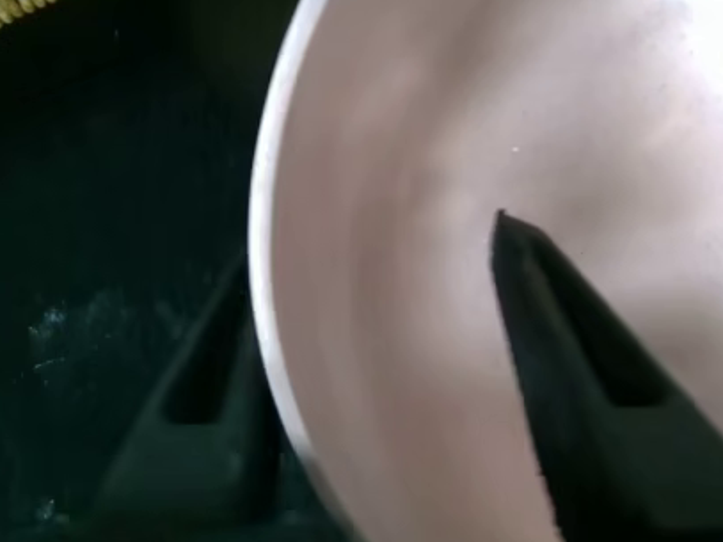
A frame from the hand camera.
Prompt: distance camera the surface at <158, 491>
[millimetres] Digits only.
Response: 66

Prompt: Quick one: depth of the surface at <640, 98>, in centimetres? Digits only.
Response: 13.5

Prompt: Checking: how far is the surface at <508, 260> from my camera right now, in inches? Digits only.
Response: 4.1

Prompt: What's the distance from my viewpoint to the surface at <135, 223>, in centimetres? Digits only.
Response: 13.7

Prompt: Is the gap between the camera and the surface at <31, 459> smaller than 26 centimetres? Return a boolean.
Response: true

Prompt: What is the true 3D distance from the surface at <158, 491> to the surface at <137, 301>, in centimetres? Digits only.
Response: 8.5

